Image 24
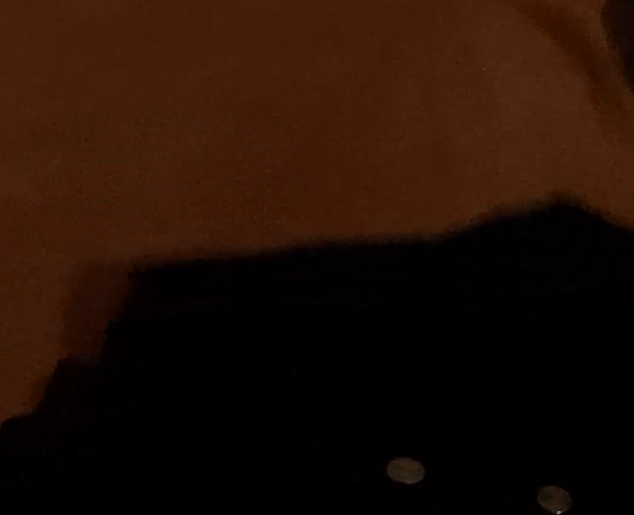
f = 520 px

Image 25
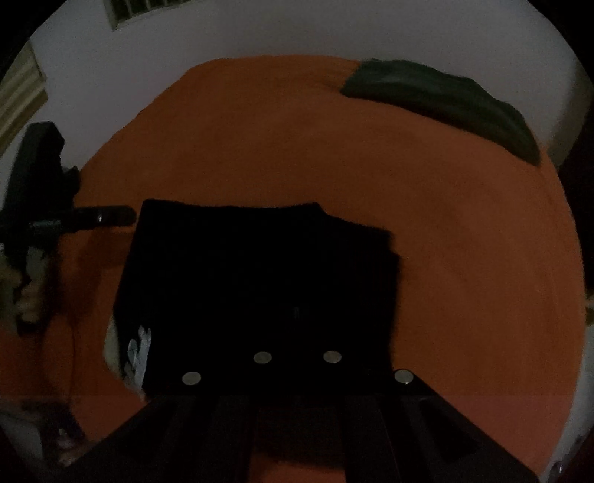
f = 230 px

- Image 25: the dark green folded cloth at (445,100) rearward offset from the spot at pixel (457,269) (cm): 15.0
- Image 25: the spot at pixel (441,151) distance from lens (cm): 31.5
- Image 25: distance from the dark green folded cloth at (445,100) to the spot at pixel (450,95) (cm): 2.6
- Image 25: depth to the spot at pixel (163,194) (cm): 32.4
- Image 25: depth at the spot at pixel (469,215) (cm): 25.2
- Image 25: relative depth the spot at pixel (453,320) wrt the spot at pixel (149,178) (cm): -16.1
